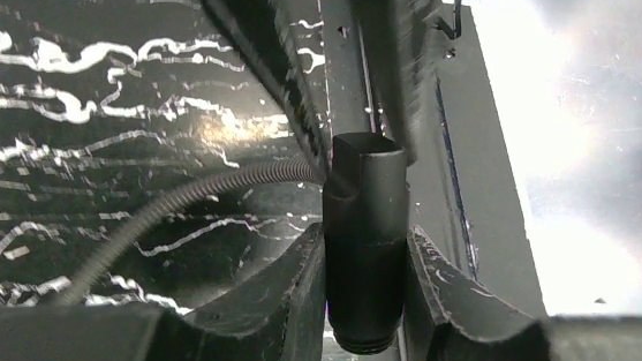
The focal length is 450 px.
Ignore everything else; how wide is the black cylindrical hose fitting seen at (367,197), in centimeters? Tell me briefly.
Just about 2.3cm.

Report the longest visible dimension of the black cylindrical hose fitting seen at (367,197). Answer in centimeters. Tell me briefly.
Roughly 6.6cm.

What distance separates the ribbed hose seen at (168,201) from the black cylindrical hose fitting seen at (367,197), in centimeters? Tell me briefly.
About 22.8cm.

